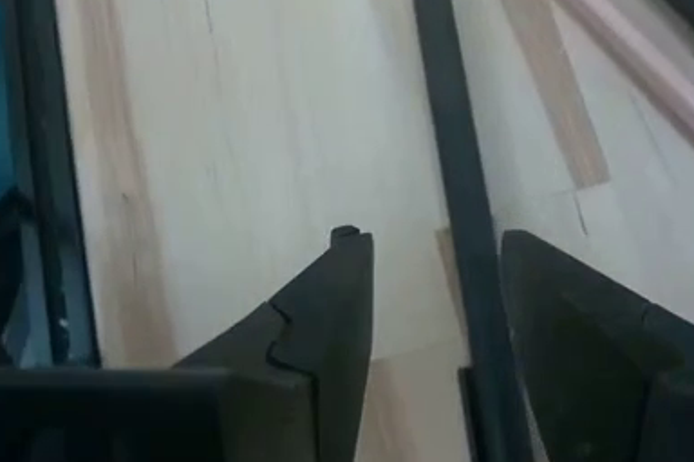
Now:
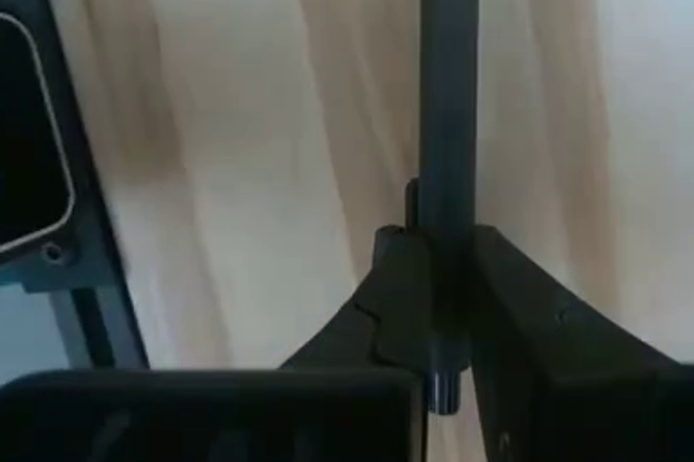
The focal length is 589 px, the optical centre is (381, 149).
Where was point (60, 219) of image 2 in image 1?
out of view
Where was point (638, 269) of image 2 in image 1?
out of view
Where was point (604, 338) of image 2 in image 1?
on the gripper
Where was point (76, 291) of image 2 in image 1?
out of view
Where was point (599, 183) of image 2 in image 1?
out of view
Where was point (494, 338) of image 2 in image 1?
on the gripper
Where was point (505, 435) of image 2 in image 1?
on the gripper
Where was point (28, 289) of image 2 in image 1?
out of view
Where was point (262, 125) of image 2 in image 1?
out of view
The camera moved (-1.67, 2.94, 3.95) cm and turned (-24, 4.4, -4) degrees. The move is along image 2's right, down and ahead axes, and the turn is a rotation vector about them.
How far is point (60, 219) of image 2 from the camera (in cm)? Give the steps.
In image 1: out of view, so can't triangulate
Estimated depth ≈ 11.5 cm
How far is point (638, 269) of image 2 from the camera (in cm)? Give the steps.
In image 1: out of view, so can't triangulate
Estimated depth ≈ 11.5 cm
